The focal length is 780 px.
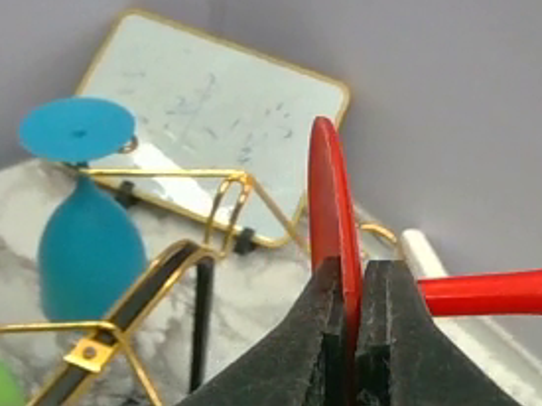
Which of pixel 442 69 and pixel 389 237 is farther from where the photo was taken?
pixel 389 237

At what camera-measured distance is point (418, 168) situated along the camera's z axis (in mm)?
861

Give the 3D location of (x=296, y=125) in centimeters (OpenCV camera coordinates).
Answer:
(3.1, -9.0, 89.9)

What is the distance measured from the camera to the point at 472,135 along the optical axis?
778mm

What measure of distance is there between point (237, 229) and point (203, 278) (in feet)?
1.05

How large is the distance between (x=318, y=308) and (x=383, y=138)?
2.594 ft

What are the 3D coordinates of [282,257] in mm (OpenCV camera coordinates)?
(15, 60, 884)

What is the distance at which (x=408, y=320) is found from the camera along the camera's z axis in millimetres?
108

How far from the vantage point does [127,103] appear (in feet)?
3.05

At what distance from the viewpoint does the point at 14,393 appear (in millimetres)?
525

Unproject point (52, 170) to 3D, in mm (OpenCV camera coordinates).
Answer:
(-249, -39, 948)

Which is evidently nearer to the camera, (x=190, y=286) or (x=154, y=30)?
(x=190, y=286)

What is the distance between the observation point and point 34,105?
3.183ft

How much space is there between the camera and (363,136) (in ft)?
3.00

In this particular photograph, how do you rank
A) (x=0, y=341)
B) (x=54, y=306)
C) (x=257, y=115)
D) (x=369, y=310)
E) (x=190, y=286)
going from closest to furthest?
(x=369, y=310), (x=54, y=306), (x=0, y=341), (x=190, y=286), (x=257, y=115)

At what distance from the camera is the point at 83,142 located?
21.30 inches

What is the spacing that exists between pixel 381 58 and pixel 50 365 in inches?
17.80

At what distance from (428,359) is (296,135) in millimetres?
808

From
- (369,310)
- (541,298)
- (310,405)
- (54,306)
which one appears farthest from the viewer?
(54,306)

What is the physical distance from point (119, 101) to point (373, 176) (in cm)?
30.8

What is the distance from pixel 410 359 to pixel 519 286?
0.07 m

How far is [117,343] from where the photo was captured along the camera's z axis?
0.43 meters
